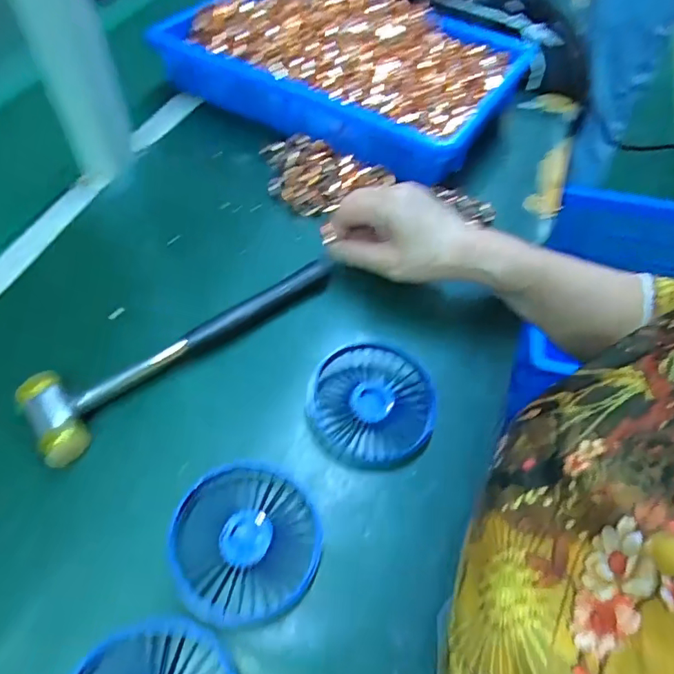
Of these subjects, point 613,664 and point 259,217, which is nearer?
point 613,664

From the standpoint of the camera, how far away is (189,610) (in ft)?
0.883

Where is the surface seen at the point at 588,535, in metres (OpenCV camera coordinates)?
(0.104, 0.082, 0.207)

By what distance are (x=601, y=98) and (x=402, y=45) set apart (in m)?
0.710

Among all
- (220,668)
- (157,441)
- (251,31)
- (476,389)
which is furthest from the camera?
(251,31)

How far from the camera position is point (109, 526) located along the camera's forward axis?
29.6cm

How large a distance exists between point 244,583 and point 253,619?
0.020 metres

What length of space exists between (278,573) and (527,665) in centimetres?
14.4

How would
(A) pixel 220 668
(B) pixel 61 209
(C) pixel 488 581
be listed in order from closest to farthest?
(C) pixel 488 581 < (A) pixel 220 668 < (B) pixel 61 209

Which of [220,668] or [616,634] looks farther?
[220,668]

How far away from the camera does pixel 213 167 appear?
1.615 feet

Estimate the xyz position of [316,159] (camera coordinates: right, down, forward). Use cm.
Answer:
(-2.2, -17.7, 49.1)

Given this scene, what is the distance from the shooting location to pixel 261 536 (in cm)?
29.5

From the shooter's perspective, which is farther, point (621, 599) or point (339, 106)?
point (339, 106)

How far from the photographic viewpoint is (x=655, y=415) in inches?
8.80

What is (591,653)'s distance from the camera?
0.183m

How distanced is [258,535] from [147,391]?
12.7 cm

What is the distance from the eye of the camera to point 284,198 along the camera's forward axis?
468 mm

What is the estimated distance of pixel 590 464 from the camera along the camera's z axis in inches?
8.88

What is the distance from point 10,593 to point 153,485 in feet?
0.314

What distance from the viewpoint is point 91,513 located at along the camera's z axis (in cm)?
30.2

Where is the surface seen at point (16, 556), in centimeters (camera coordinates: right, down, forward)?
(-19.4, 13.2, 28.9)

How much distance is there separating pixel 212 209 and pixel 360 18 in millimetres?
270
